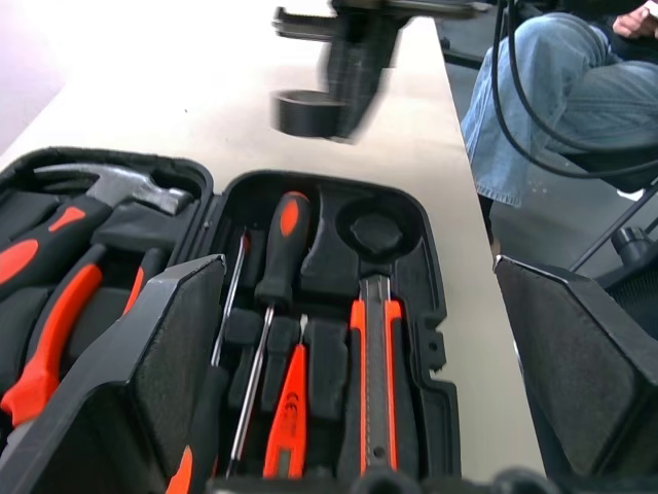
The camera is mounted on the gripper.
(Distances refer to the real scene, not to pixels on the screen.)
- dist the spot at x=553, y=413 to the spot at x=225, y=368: 158 millimeters
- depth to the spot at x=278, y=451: 178 millimeters
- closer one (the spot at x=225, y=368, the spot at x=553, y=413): The spot at x=553, y=413
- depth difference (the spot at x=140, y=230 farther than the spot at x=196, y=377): 165 millimeters
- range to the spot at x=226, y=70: 421 millimeters
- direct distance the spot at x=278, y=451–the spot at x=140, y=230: 153 millimeters
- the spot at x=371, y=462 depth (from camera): 179 millimeters
